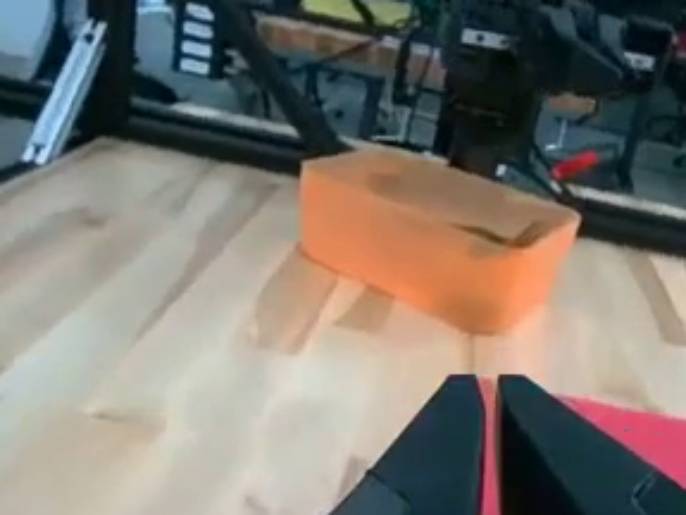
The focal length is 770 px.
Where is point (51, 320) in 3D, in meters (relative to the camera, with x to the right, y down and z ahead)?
(-0.146, 0.032, 0.409)

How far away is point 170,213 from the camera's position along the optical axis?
556 mm

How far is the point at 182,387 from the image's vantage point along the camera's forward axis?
372 mm

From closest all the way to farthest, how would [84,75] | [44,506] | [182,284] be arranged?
[44,506]
[182,284]
[84,75]

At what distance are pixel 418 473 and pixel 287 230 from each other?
1.596ft

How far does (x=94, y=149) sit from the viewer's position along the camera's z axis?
66.6cm

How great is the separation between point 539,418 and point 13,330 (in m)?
0.362

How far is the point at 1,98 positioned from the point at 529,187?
486 millimetres

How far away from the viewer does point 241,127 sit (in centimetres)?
75.5

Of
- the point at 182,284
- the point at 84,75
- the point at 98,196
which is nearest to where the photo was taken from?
the point at 182,284

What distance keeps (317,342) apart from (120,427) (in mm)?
120

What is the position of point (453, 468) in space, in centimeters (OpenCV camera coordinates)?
(1.1, 2.1, 7.5)

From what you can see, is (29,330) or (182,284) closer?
(29,330)

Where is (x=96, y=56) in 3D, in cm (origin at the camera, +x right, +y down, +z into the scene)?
(-21.8, -18.0, 72.5)

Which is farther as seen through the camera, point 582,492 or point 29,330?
point 29,330

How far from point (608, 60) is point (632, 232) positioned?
0.649 feet

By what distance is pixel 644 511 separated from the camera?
0.209ft

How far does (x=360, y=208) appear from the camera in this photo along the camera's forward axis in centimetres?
49.5

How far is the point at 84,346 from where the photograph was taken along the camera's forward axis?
1.289ft

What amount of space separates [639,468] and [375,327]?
375mm

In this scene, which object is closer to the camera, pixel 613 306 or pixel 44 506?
pixel 44 506

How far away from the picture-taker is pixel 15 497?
0.299m

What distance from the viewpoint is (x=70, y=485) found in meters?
0.307
